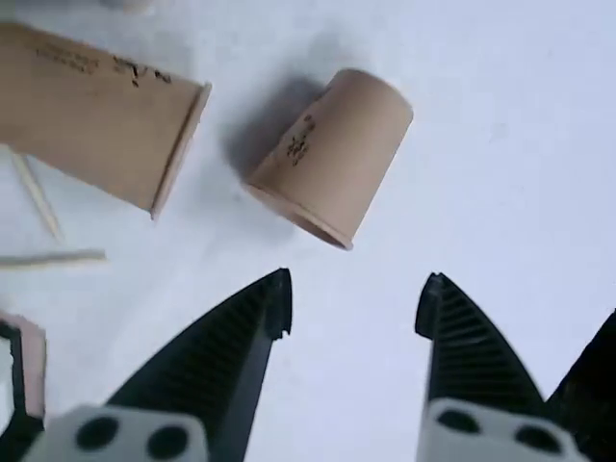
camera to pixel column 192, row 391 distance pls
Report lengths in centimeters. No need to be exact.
9 cm
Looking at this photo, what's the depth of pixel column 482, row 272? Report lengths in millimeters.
355 mm
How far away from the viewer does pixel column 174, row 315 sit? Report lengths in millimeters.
268 mm
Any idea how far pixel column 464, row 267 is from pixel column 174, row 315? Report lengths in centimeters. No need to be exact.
22 cm
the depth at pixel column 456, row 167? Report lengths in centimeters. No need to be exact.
32 cm
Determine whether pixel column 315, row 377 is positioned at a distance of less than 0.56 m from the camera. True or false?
True
